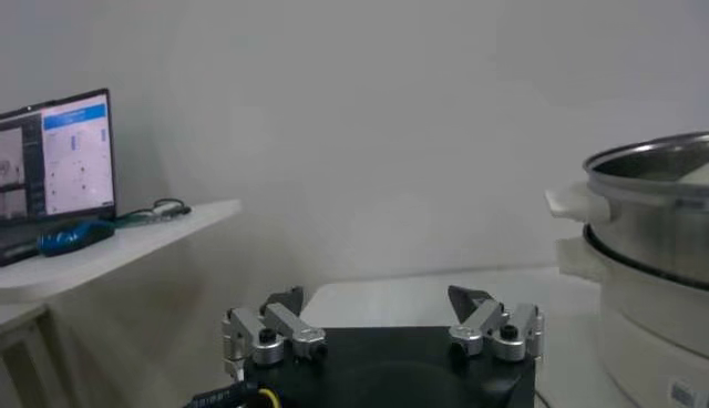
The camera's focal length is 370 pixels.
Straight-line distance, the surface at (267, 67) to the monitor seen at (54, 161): 18 inches.
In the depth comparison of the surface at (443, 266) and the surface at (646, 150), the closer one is the surface at (646, 150).
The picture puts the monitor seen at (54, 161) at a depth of 28 inches.
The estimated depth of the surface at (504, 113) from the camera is 24 inches.
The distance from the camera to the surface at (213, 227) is 31 inches.
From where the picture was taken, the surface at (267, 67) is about 27 inches away.
